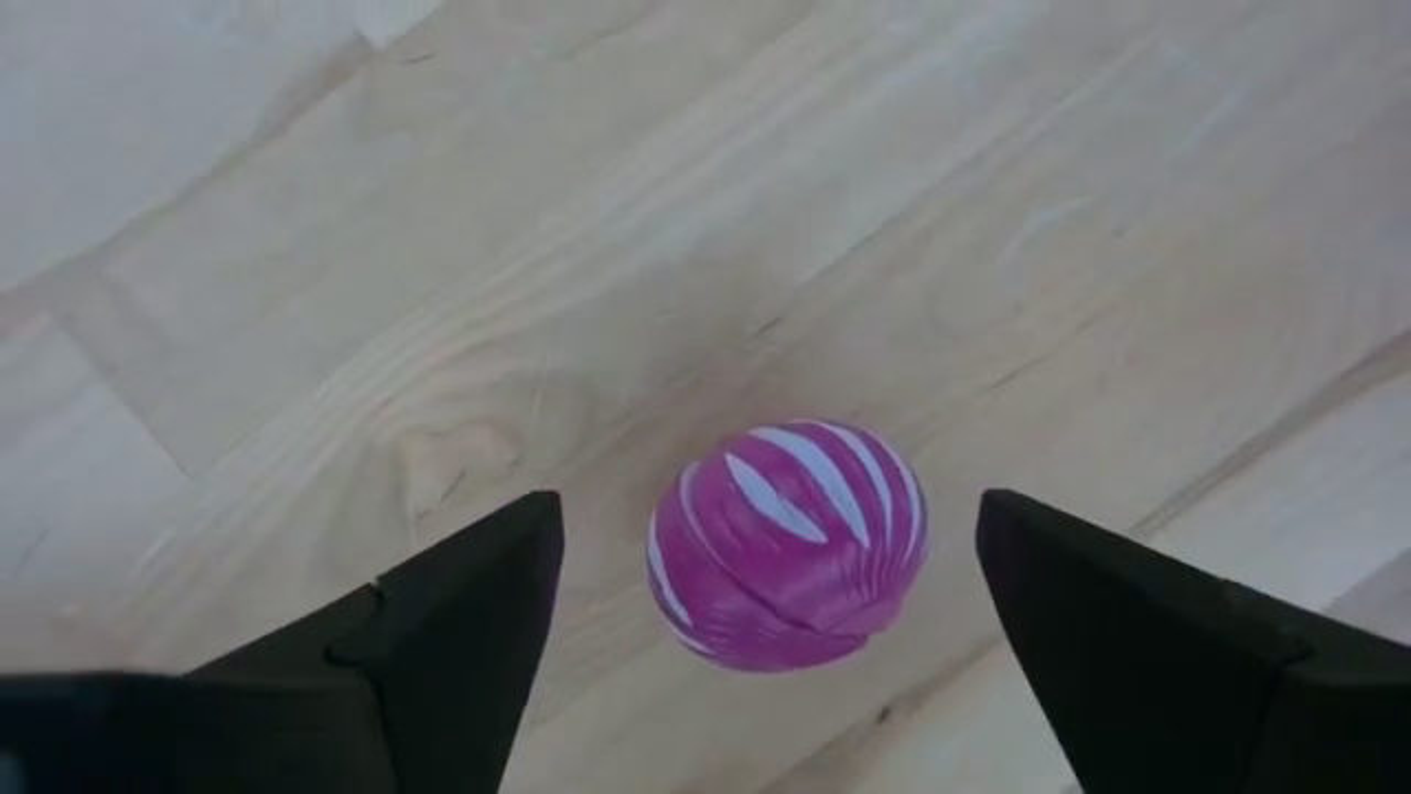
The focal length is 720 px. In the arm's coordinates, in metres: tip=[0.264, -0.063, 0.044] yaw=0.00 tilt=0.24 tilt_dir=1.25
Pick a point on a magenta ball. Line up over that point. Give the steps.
Magenta ball: at (785, 532)
Going straight down, the gripper lands at: (767, 510)
Error right in the picture ≈ 0.003 m
Error up in the picture ≈ -0.003 m
Picture right, in the arm's axes = (cos(yaw), sin(yaw)) = (cos(0.00), sin(0.00)) = (1.000, 0.000)
Picture up, in the arm's axes = (-sin(yaw), cos(yaw)) = (0.000, 1.000)
Move = error right × picture right + error up × picture up = 0.003 × (1.000, 0.000) + (-0.003) × (0.000, 1.000) = (0.003, -0.003) m
New position = tip + move = (0.264, -0.063) + (0.003, -0.003) = (0.267, -0.066) m
Distance to move = √(0.003² + (-0.003)²) = 0.004 m
Lined up to begin with (within 0.02 m)? 0.004 < 0.02, so yes
